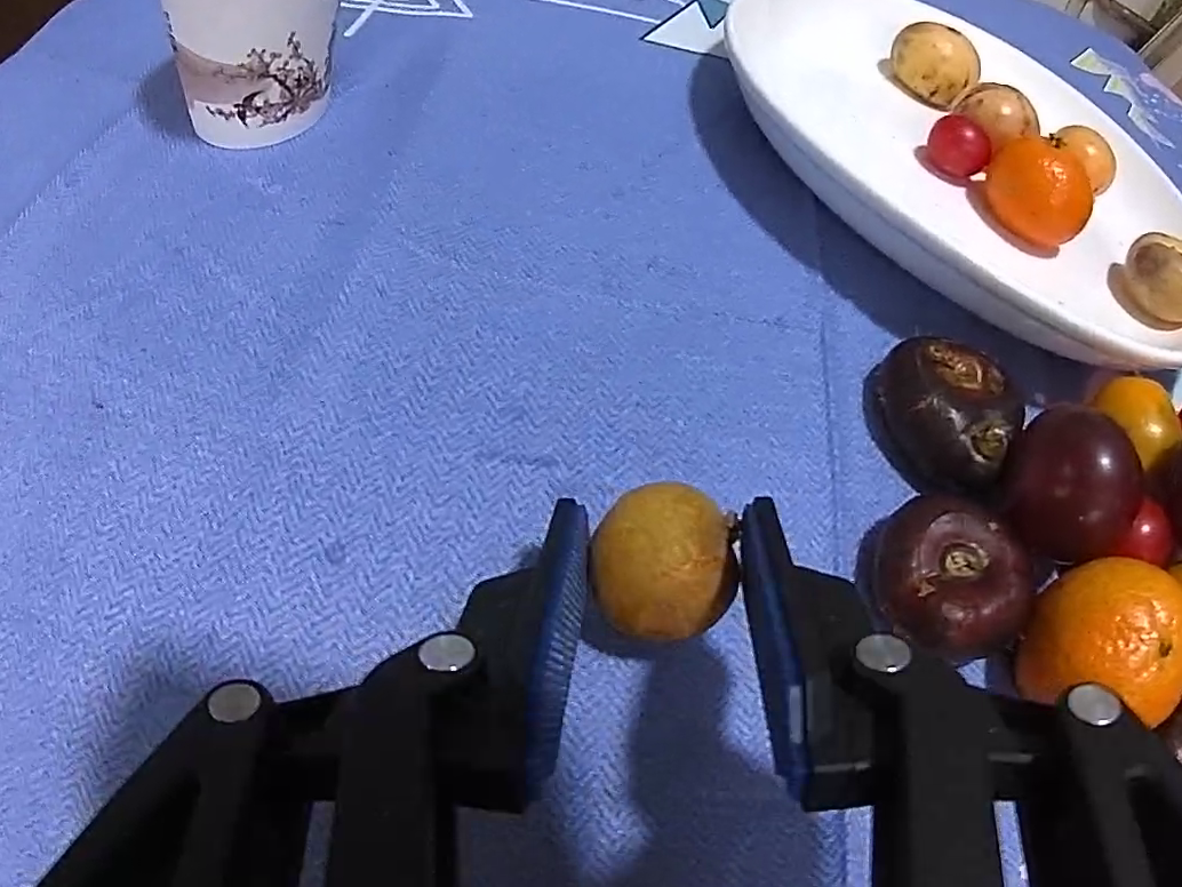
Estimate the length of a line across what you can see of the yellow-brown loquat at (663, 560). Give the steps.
Physical size: about 2.8 cm
Opposite edges: (663, 482), (663, 641)
Size in pixels = 641 - 482 = 159 px
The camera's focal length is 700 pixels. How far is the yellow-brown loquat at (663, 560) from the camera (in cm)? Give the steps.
Distance from the camera = focal length * physical size / size in pixels = 700 * 2.8 / 159 = 12.3 cm
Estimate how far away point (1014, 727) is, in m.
0.066
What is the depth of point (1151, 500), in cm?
16.0
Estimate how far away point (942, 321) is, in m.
0.222
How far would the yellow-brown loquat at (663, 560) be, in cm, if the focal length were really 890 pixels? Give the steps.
Distance from the camera = focal length * physical size / size in pixels = 890 * 2.8 / 159 = 15.7 cm
